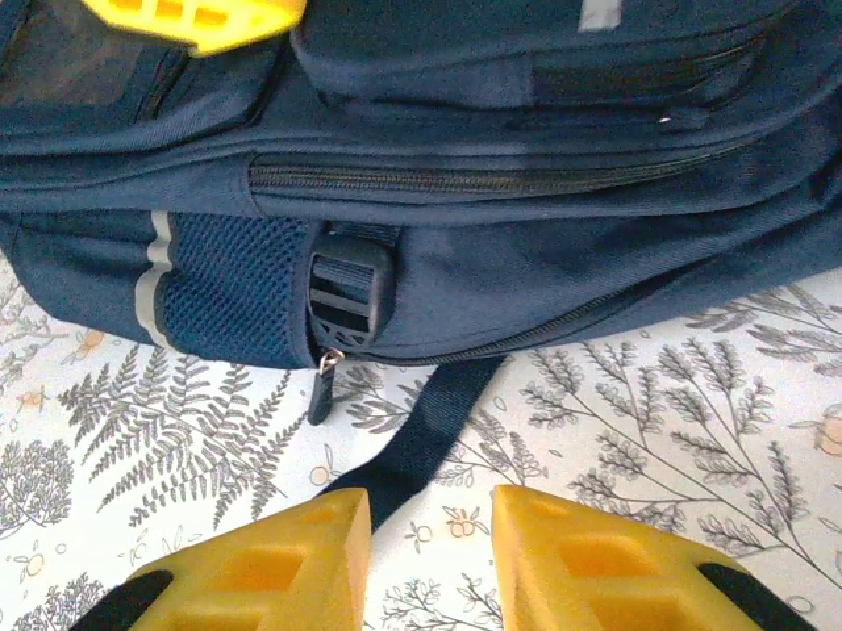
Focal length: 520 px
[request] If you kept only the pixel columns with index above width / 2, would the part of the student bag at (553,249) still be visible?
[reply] Yes
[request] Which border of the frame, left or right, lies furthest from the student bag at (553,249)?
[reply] Left
